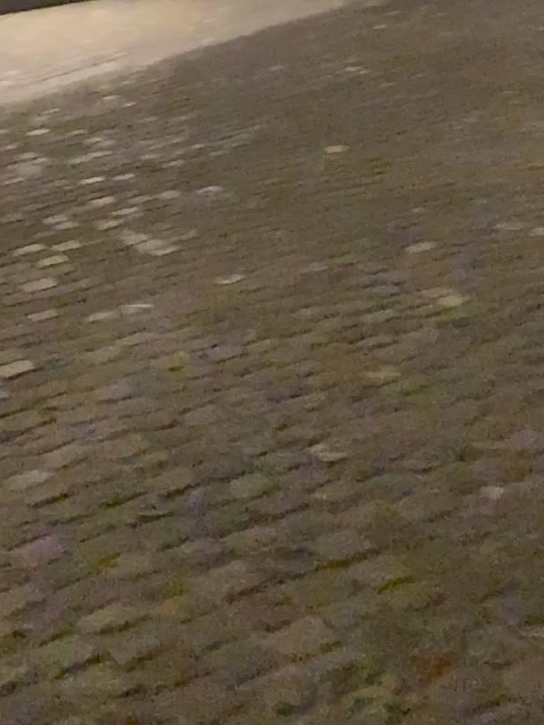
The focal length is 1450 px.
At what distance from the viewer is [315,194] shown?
476 cm

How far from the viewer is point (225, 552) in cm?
265

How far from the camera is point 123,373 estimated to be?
11.5 ft

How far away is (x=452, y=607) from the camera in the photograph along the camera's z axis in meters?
2.40

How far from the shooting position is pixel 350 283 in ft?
12.8

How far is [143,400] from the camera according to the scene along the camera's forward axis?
11.0ft

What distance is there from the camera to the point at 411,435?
3.01m
